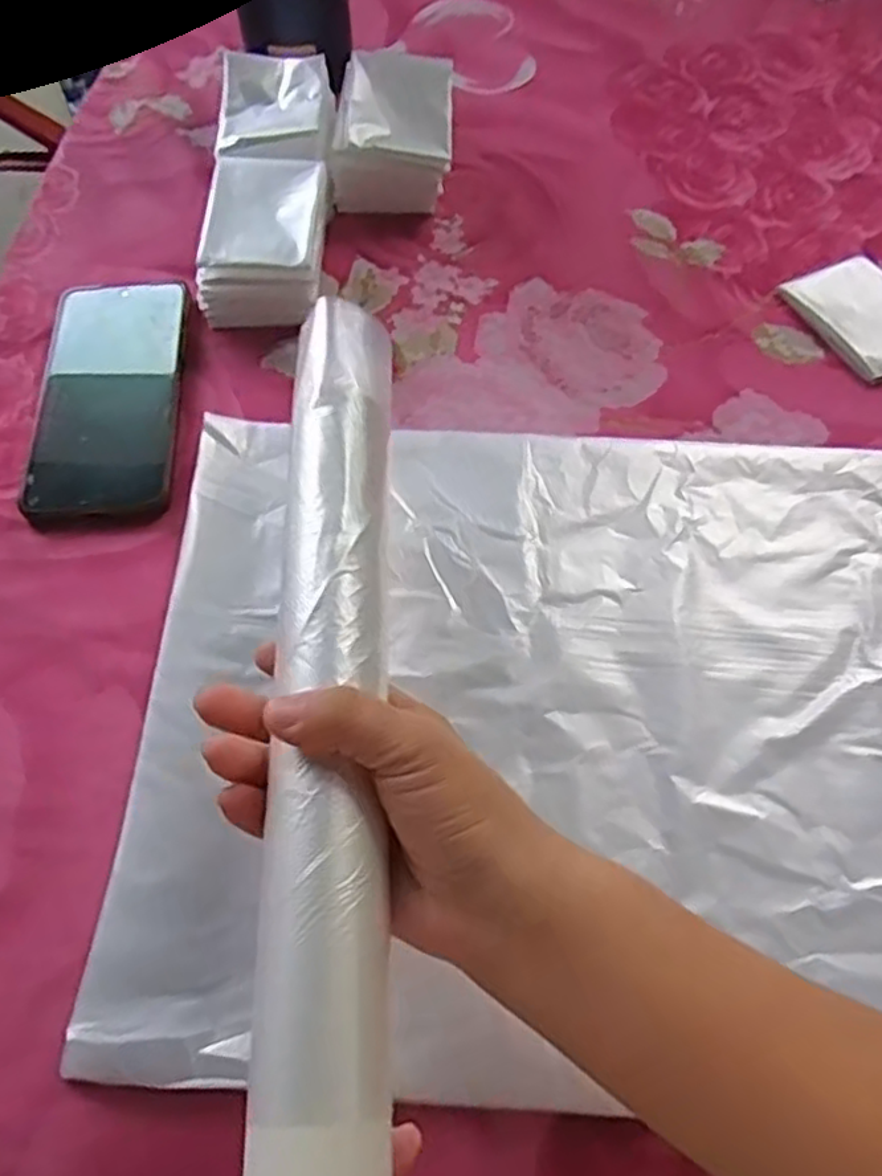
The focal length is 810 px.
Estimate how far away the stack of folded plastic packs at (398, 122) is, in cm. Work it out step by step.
Edge pixels: (390, 49), (390, 214)
Real size across the line of sight ~ 10.5 cm
Size in the image = 214 - 49 = 165 px
Distance from the camera = focal length * real size / size in the image = 810 * 10.5 / 165 = 51.5 cm
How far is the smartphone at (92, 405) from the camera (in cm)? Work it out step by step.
Edge pixels: (116, 286), (92, 523)
Real size across the line of sight ~ 13.1 cm
Size in the image = sqrt((116 - 92)**2 + (523 - 286)**2) = 238 px
Distance from the camera = focal length * real size / size in the image = 810 * 13.1 / 238 = 44.6 cm
